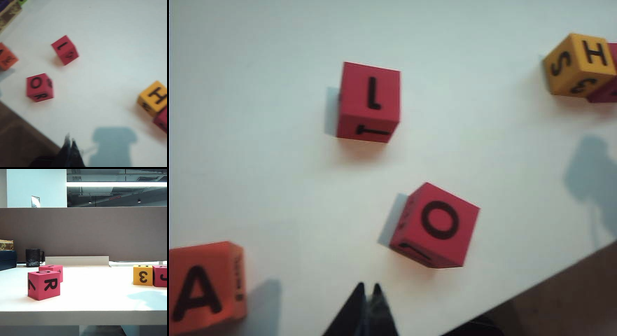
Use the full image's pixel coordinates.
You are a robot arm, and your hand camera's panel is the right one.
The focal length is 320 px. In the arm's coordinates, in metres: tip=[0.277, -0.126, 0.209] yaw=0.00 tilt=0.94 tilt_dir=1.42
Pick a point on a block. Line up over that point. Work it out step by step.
Block: pixel (203, 291)
Going straight down, the gripper lands at: (340, 303)
Offset right in the picture ≈ -0.085 m
Offset up in the picture ≈ 0.003 m
Picture right, in the arm's axes = (cos(yaw), sin(yaw)) = (cos(0.00), sin(0.00)) = (1.000, 0.000)
Picture up, in the arm's axes = (-sin(yaw), cos(yaw)) = (0.000, 1.000)
Move = offset right × picture right + offset up × picture up = -0.085 × (1.000, 0.000) + 0.003 × (0.000, 1.000) = (-0.085, 0.003) m
Target = tip + move = (0.277, -0.126) + (-0.085, 0.003) = (0.192, -0.123) m
Length of the move = √((-0.085)² + 0.003²) = 0.085 m
Lined up already (within 0.02 m)? 0.085 ≥ 0.02, so no
